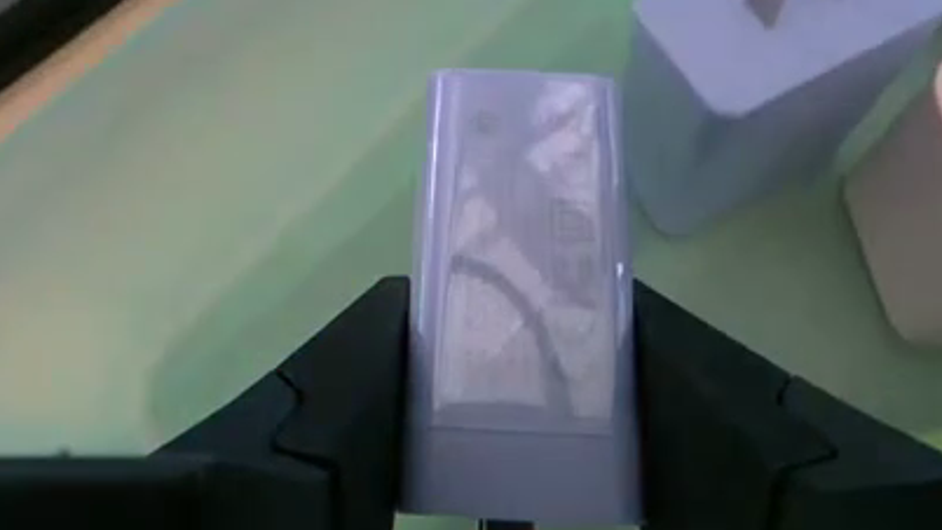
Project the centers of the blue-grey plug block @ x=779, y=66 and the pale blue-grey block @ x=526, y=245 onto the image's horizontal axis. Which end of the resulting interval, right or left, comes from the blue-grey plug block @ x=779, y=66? right
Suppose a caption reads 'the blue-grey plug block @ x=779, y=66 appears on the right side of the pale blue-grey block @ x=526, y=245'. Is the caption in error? no
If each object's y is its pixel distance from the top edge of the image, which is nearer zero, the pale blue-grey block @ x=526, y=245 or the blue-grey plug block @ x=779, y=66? the blue-grey plug block
